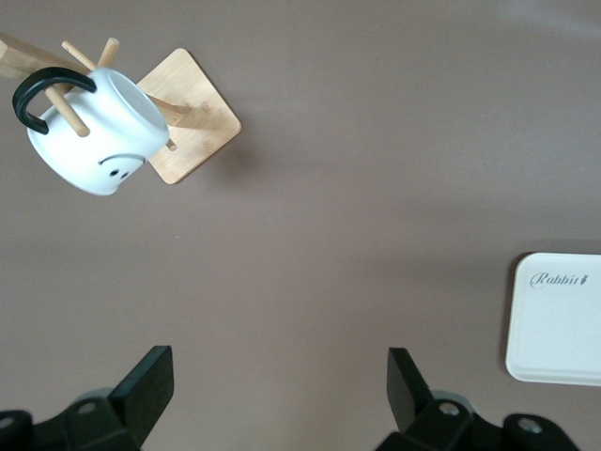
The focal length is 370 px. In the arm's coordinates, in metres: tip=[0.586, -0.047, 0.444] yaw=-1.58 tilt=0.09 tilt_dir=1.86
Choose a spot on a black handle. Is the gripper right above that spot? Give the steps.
Black handle: at (44, 77)
Spot straight below the gripper: (319, 235)
Gap right in the image ≈ -0.196 m
Gap up in the image ≈ 0.168 m
Image right, in the arm's axes = (cos(yaw), sin(yaw)) = (cos(-1.58), sin(-1.58)) = (-0.009, -1.000)
Image up, in the arm's axes = (-sin(yaw), cos(yaw)) = (1.000, -0.009)
Move = gap right × image right + gap up × image up = -0.196 × (-0.009, -1.000) + 0.168 × (1.000, -0.009) = (0.170, 0.194) m
Target = tip + move = (0.586, -0.047) + (0.170, 0.194) = (0.756, 0.147) m
Length of the move = √(0.170² + 0.194²) = 0.258 m
Lined up (within 0.02 m)? 0.258 ≥ 0.02, so no
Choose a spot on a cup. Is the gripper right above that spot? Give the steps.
Cup: at (126, 124)
Spot straight below the gripper: (319, 235)
Gap right in the image ≈ -0.149 m
Gap up in the image ≈ 0.137 m
Image right, in the arm's axes = (cos(yaw), sin(yaw)) = (cos(-1.58), sin(-1.58)) = (-0.009, -1.000)
Image up, in the arm's axes = (-sin(yaw), cos(yaw)) = (1.000, -0.009)
Move = gap right × image right + gap up × image up = -0.149 × (-0.009, -1.000) + 0.137 × (1.000, -0.009) = (0.138, 0.148) m
Target = tip + move = (0.586, -0.047) + (0.138, 0.148) = (0.724, 0.101) m
Length of the move = √(0.138² + 0.148²) = 0.202 m
Lined up (within 0.02 m)? 0.202 ≥ 0.02, so no
